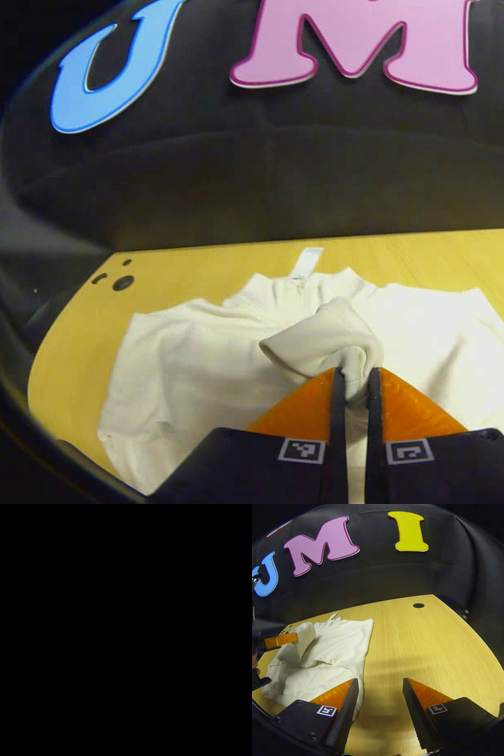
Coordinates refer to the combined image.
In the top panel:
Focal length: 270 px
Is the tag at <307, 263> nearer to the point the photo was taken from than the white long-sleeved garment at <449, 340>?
No.
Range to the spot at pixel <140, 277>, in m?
0.515 m.
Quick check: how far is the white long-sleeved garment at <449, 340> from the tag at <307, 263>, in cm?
26.5 cm.
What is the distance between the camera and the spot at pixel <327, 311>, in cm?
17.5 cm.
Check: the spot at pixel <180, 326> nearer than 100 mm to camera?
No.
